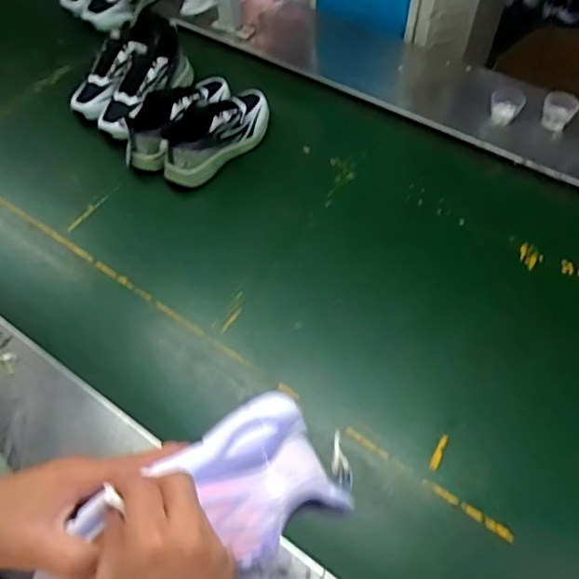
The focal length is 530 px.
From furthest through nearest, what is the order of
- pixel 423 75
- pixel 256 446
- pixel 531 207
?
pixel 423 75 > pixel 531 207 > pixel 256 446

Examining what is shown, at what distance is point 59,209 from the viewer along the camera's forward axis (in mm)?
1348

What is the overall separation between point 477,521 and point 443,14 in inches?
43.15

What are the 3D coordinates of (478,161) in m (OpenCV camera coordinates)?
(0.371, -0.251, 1.036)

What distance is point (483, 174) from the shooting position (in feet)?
3.32

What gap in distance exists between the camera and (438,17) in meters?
1.24

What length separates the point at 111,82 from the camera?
1.13m

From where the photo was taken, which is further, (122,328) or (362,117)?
(362,117)

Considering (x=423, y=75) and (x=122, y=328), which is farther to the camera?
(x=423, y=75)

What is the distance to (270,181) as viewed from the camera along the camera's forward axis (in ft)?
3.45

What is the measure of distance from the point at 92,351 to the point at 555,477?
761 millimetres

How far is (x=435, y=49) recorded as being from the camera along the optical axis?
4.252 feet

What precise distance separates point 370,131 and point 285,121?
17.8cm

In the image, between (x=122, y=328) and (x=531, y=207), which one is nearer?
(x=122, y=328)

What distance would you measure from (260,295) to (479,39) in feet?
3.17

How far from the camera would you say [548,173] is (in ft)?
3.14

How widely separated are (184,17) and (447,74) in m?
0.68

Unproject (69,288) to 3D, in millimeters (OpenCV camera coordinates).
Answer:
(-398, -3, 956)

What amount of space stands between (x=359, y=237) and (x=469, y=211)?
0.724ft

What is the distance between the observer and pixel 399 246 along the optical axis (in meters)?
0.95

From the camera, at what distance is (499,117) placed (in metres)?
1.07

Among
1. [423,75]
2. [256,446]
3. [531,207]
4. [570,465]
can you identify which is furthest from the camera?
[423,75]

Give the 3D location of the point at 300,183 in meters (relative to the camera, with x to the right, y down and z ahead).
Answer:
(0.021, -0.211, 1.056)
